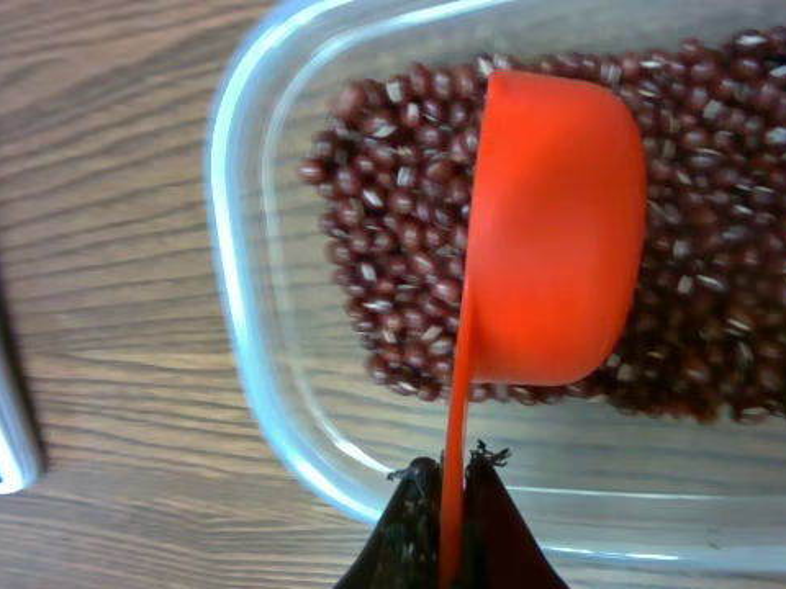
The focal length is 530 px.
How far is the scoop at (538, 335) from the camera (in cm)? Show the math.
Physical size ≈ 3.1 cm
Edge pixels: (460, 326), (613, 345)
Size in the image = √((613 − 460)² + (345 − 326)²) = 154 px
Distance = focal length × physical size / size in the image = 530 × 3.1 / 154 = 10.7 cm
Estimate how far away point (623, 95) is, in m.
0.131
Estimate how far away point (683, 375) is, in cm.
13.1
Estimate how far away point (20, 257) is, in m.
0.229
